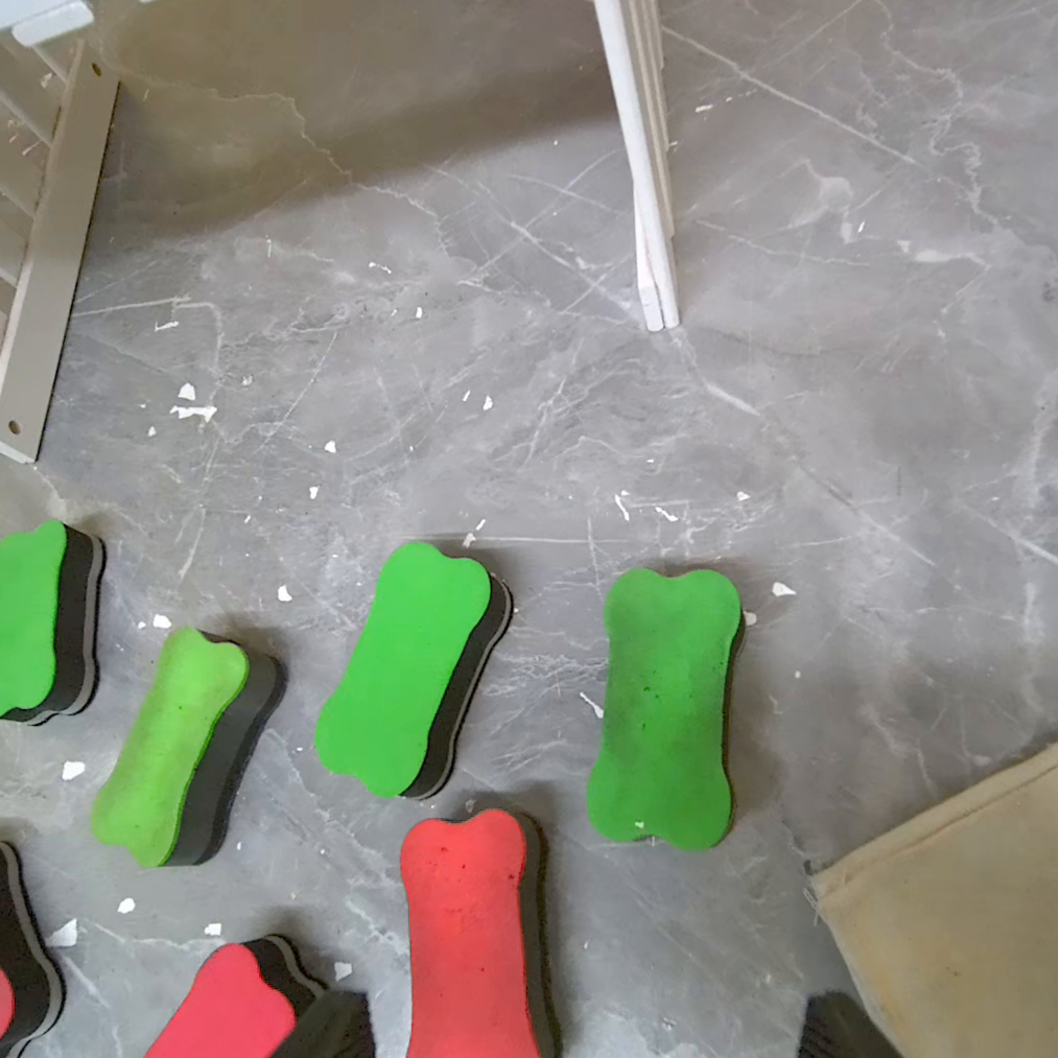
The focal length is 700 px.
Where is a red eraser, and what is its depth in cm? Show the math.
Position in the image: (478, 1057)
Endpoints: (412, 967), (541, 961)
Size in the image = sqrt((541 - 412)^2 + (967 - 961)^2) = 129 px
Actual size: about 3.6 cm
Distance from the camera = focal length * actual size / size in the image = 700 * 3.6 / 129 = 19.5 cm
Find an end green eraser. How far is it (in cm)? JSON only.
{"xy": [40, 674], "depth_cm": 25.9}
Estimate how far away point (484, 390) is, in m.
0.260
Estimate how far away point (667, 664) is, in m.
0.195
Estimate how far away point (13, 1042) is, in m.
0.231
